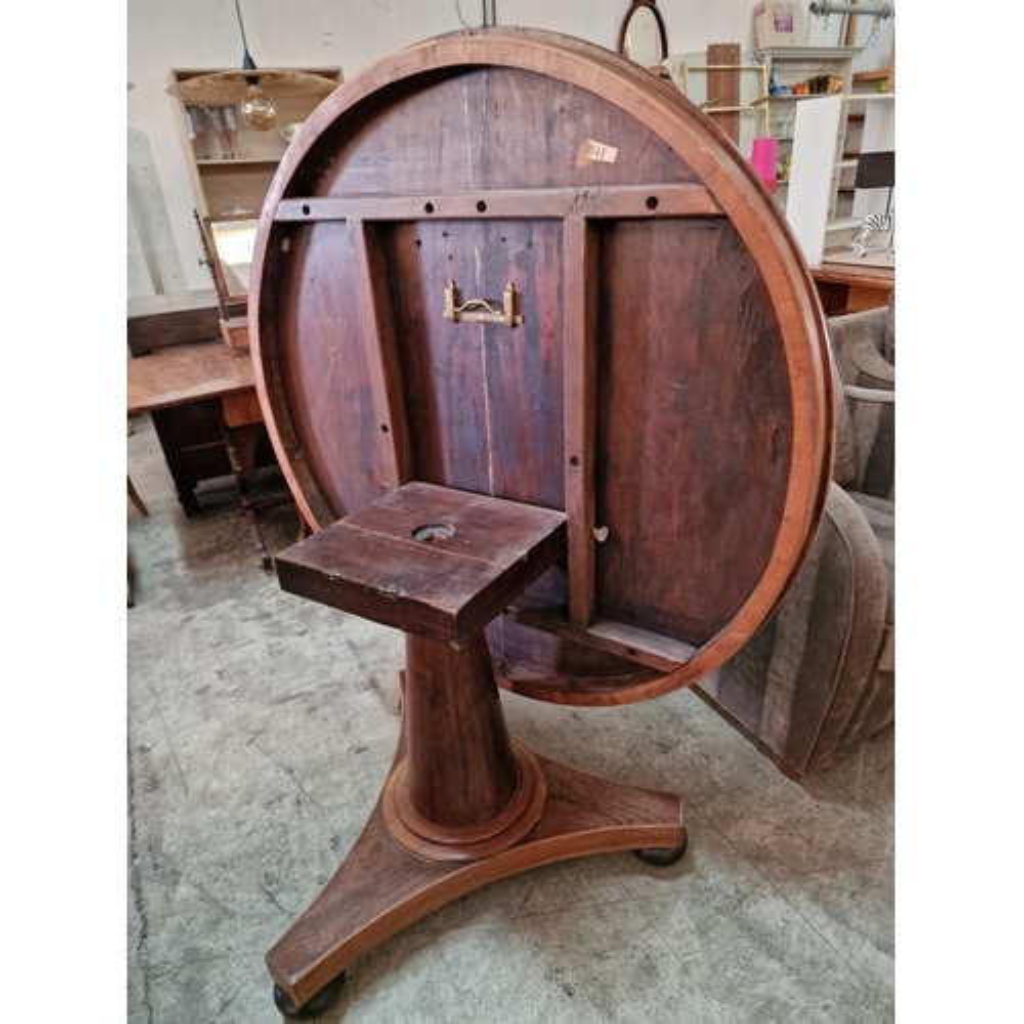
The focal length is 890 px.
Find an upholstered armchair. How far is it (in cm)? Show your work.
Location: (836, 582)
Endpoints: (791, 775), (893, 300)
Size in pixels = √((893 − 791)² + (775 − 300)²) = 486 px
Actual size ≈ 95.9 cm
Distance from the camera = focal length × actual size / size in pixels = 890 × 95.9 / 486 = 175.6 cm
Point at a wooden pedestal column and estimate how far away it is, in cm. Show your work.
Location: (447, 730)
Endpoints: (439, 906), (451, 492)
Size in pixels = √((451 − 439)² + (906 − 492)²) = 414 px
Actual size ≈ 69.1 cm
Distance from the camera = focal length × actual size / size in pixels = 890 × 69.1 / 414 = 148.5 cm
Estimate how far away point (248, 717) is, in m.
2.093
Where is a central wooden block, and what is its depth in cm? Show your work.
Location: (427, 560)
Endpoints: (279, 576), (564, 545)
Size in pixels = √((564 − 279)² + (576 − 545)²) = 287 px
Actual size ≈ 40.1 cm
Distance from the camera = focal length × actual size / size in pixels = 890 × 40.1 / 287 = 124.4 cm
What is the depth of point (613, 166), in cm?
109.6
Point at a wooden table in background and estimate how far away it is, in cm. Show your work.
Location: (201, 386)
Endpoints: (168, 349), (271, 566)
Size in pixels = √((271 − 168)² + (566 − 349)²) = 240 px
Actual size ≈ 73.5 cm
Distance from the camera = focal length × actual size / size in pixels = 890 × 73.5 / 240 = 272.6 cm
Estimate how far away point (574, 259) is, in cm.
113.2
